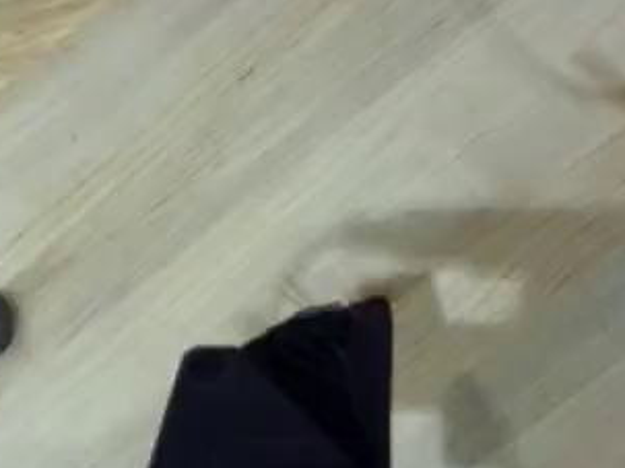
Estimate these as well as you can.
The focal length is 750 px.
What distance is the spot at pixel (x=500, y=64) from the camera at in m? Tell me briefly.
Close to 0.385 m.

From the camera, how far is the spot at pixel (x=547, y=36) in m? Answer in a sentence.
That's 0.381 m.

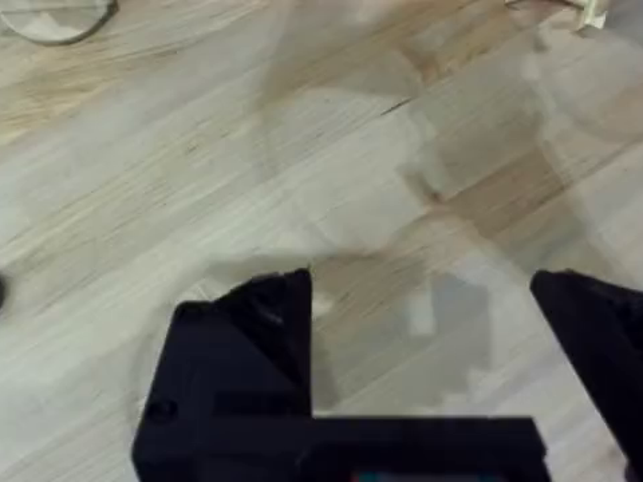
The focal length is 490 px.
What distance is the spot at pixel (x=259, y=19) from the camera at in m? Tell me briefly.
Close to 0.424 m.

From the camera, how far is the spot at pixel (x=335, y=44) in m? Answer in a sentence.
That's 0.424 m.

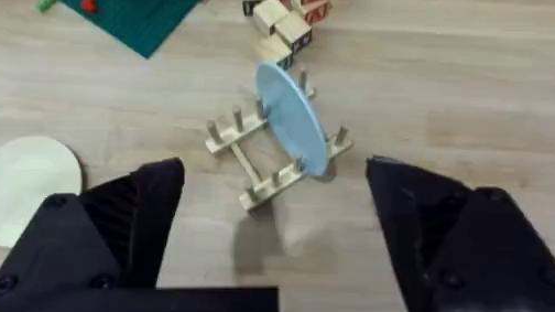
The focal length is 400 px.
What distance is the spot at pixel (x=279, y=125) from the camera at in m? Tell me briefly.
Close to 0.397 m.

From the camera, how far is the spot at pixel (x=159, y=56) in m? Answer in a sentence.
That's 0.454 m.

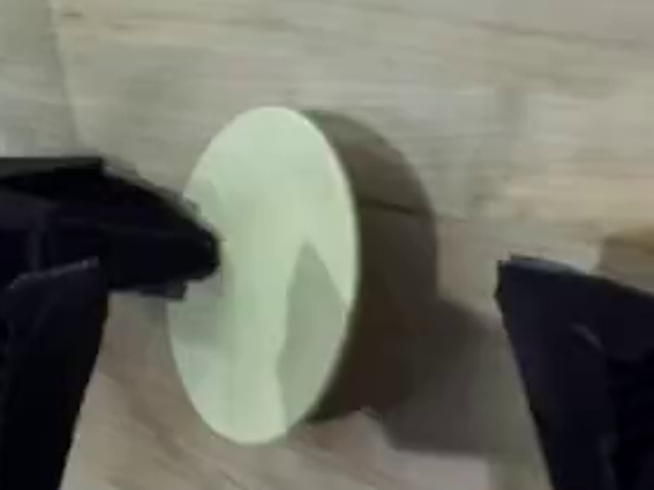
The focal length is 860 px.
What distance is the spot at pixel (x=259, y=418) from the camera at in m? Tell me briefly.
Close to 0.290 m.

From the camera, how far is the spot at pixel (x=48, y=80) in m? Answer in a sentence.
That's 0.377 m.

